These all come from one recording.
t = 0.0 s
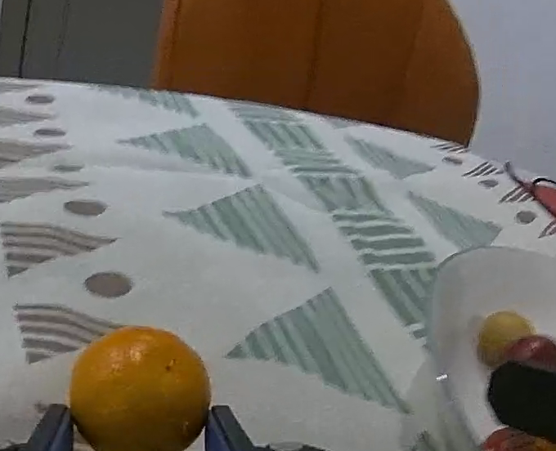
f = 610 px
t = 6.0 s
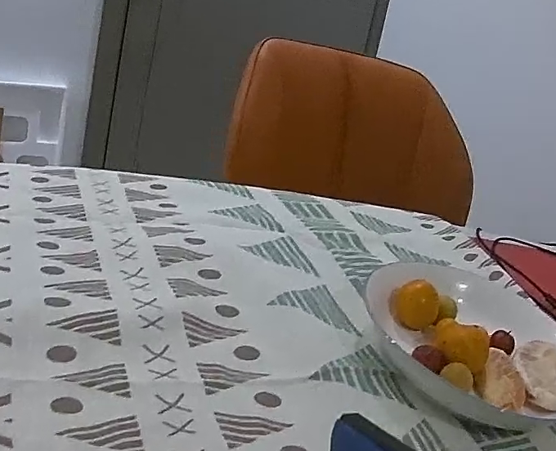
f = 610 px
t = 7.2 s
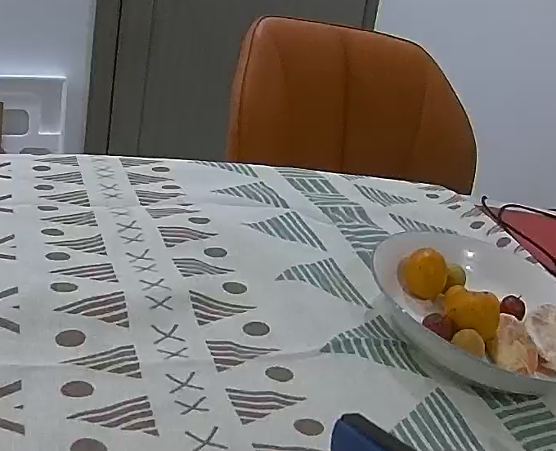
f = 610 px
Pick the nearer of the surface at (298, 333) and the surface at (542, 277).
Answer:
surface at (298, 333)
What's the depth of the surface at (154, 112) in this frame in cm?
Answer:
188
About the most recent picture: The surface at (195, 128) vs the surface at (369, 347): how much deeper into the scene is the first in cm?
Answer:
153
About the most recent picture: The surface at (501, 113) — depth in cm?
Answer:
142
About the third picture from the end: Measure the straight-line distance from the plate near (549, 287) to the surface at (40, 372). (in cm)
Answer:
26
